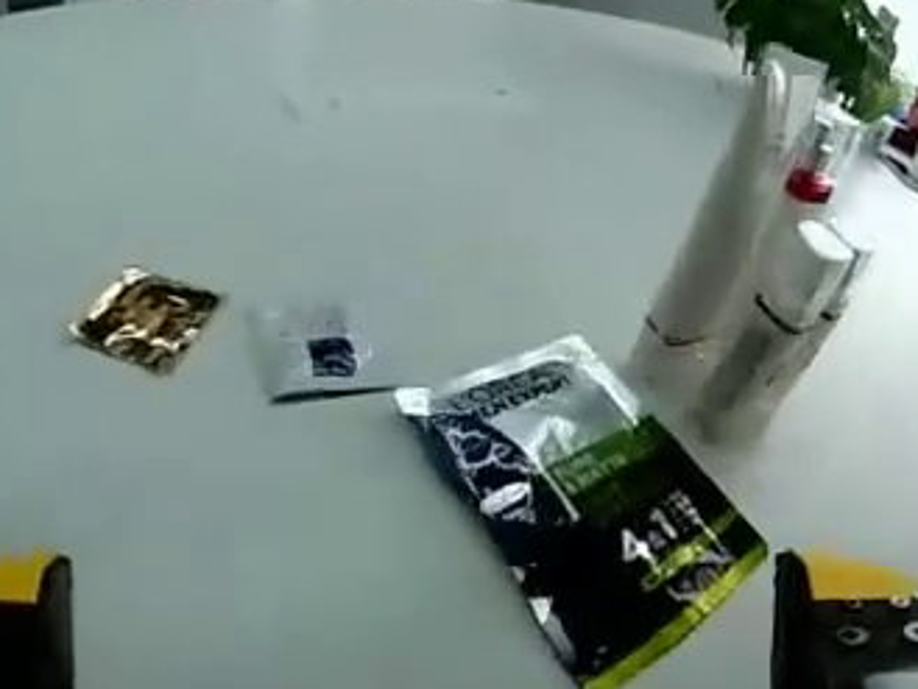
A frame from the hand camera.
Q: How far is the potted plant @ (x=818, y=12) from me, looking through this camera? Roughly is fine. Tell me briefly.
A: The camera sees the potted plant @ (x=818, y=12) at a depth of 73cm.
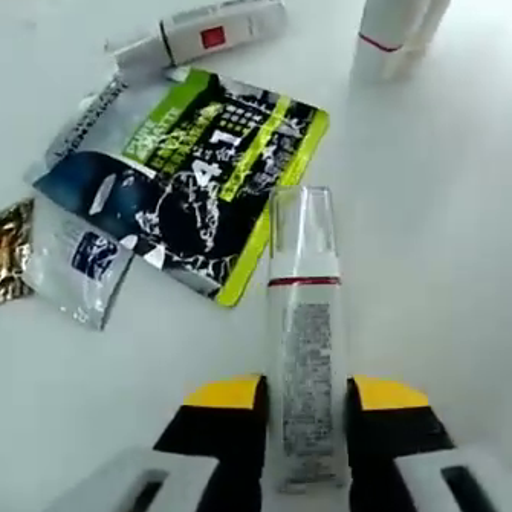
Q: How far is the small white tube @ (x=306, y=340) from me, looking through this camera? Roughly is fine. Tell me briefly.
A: The camera sees the small white tube @ (x=306, y=340) at a depth of 10cm.
